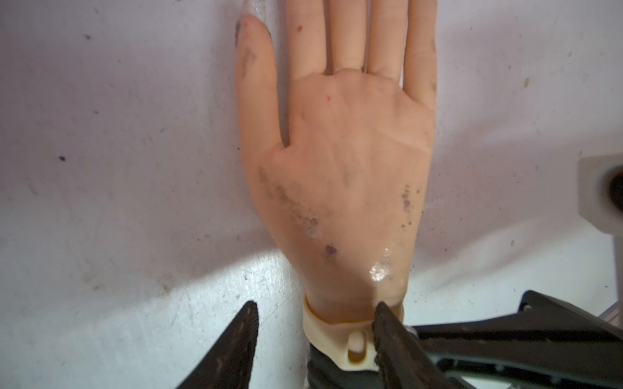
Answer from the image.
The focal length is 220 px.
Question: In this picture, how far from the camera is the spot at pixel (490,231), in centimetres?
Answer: About 18.8 centimetres.

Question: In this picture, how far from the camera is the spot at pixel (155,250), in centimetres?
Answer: About 10.0 centimetres.

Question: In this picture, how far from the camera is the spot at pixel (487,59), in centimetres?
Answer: About 15.2 centimetres.

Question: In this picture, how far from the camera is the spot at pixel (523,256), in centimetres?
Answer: About 21.5 centimetres.

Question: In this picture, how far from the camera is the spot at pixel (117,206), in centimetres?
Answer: About 9.2 centimetres.

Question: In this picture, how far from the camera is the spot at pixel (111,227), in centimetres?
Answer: About 9.2 centimetres.

